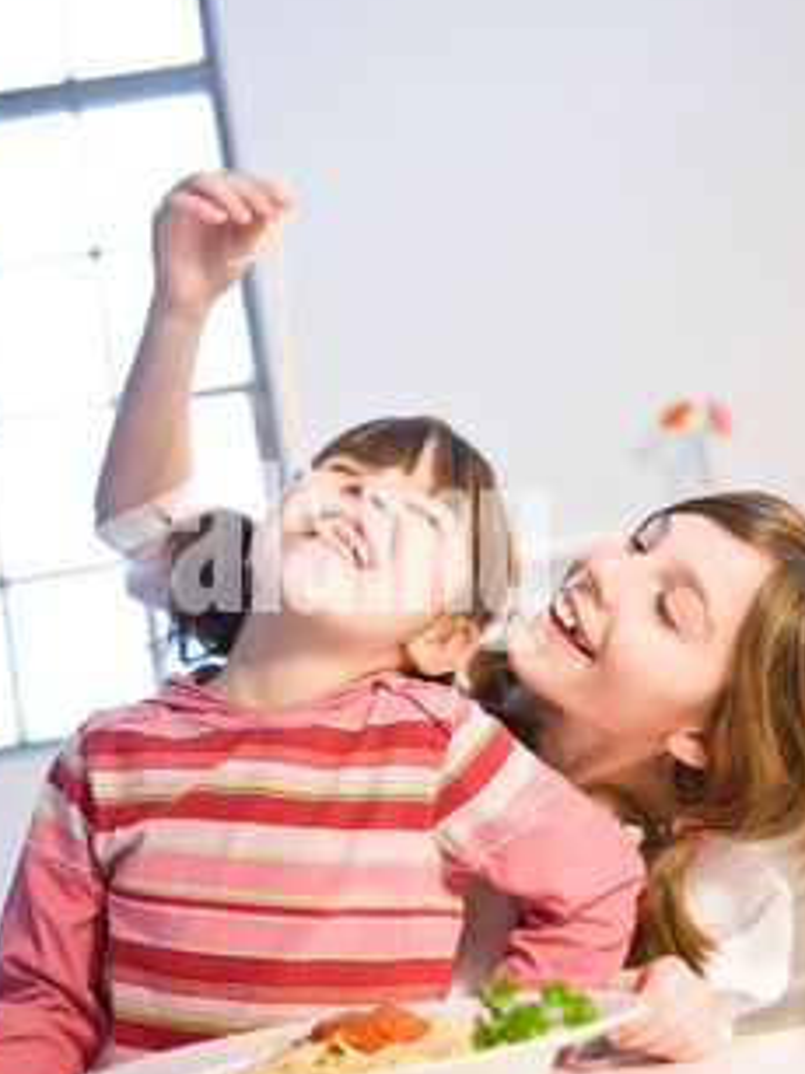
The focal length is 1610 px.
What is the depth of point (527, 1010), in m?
0.75
